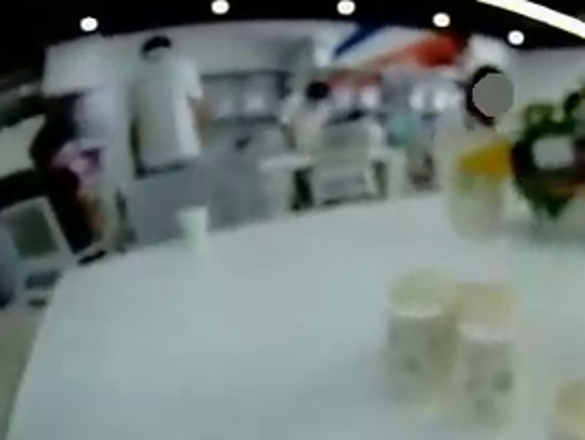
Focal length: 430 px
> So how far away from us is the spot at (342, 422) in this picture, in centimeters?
35.4
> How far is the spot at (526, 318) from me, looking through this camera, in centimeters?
49.5
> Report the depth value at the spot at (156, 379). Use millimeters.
471
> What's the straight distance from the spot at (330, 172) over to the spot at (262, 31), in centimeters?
294.9
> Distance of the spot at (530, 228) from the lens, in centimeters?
95.6
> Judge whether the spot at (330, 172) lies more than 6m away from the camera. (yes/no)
No
